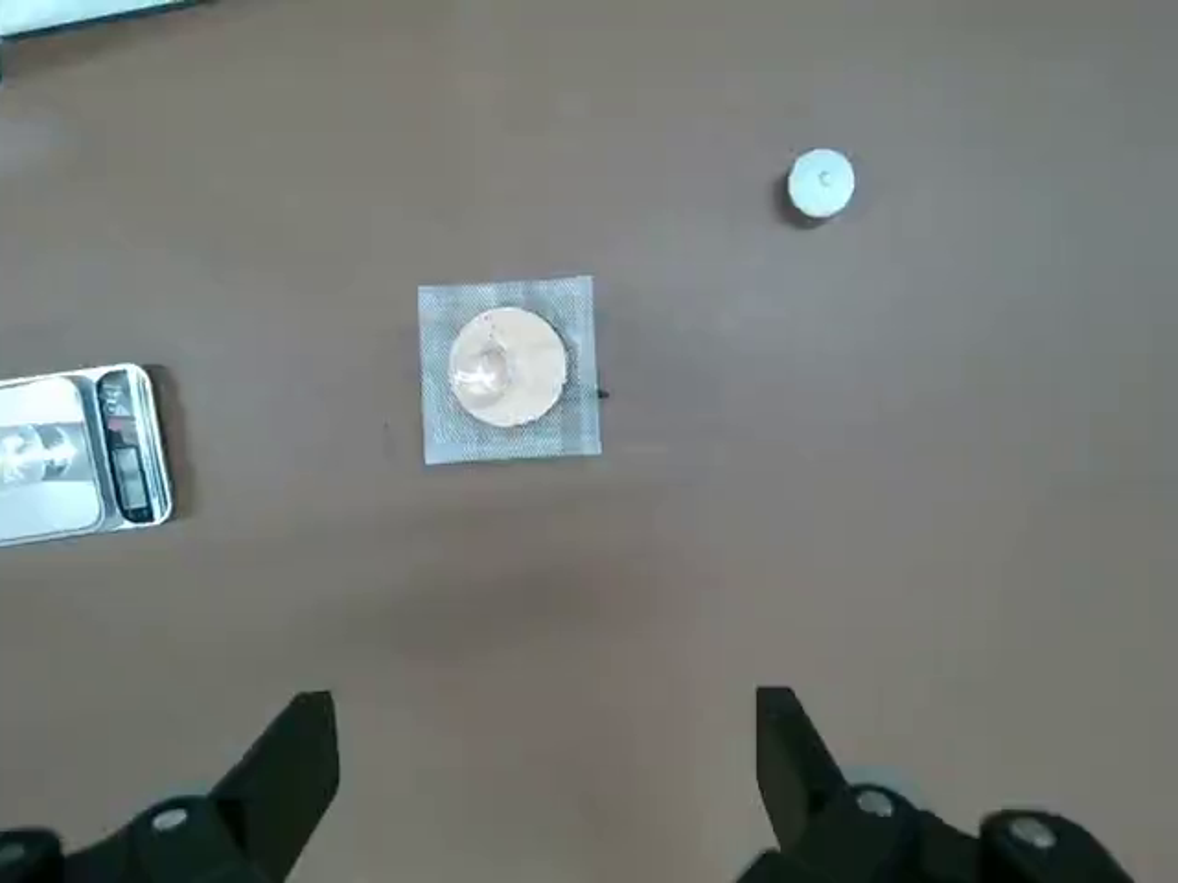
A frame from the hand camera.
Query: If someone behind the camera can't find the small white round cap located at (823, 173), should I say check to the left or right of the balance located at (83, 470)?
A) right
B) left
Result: A
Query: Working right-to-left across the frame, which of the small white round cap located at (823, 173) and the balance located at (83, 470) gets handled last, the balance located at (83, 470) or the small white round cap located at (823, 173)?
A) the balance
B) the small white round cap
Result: A
